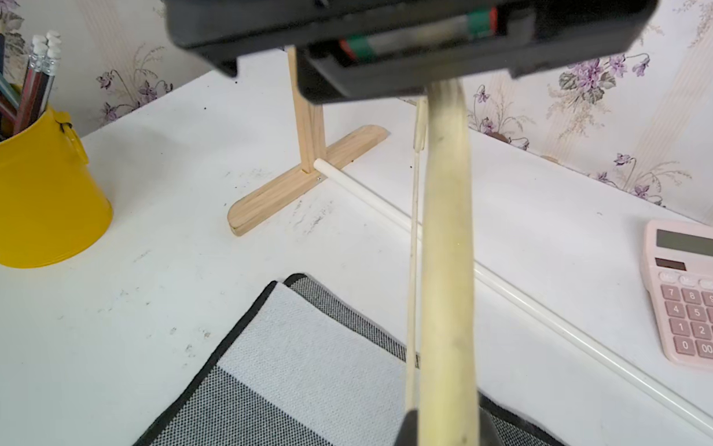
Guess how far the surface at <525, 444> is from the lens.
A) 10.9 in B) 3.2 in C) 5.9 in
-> A)
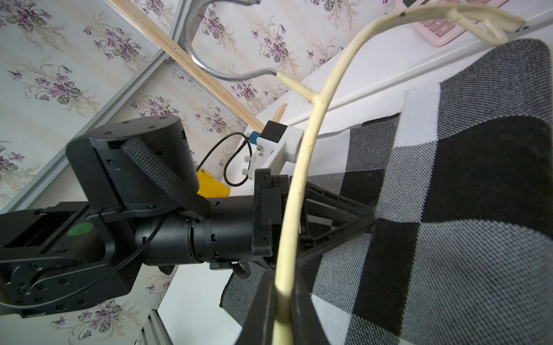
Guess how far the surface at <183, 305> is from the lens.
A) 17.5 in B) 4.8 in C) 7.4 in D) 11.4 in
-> A)
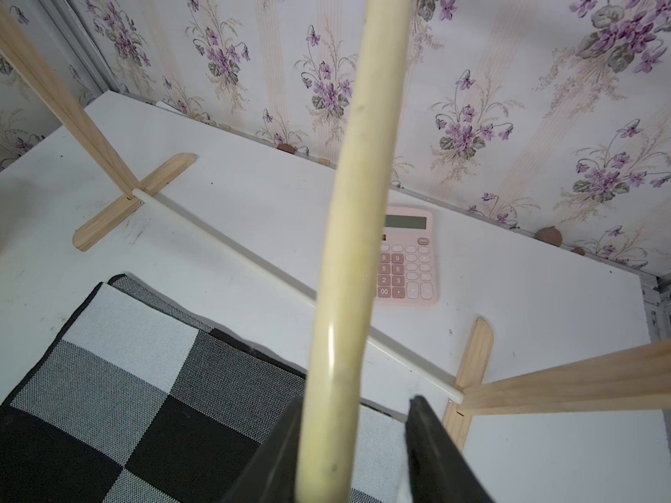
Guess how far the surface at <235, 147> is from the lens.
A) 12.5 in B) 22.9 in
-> B)
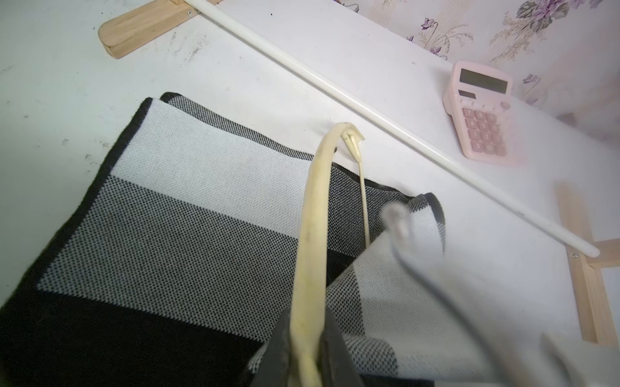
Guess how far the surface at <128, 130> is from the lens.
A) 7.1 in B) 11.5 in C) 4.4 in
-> A)
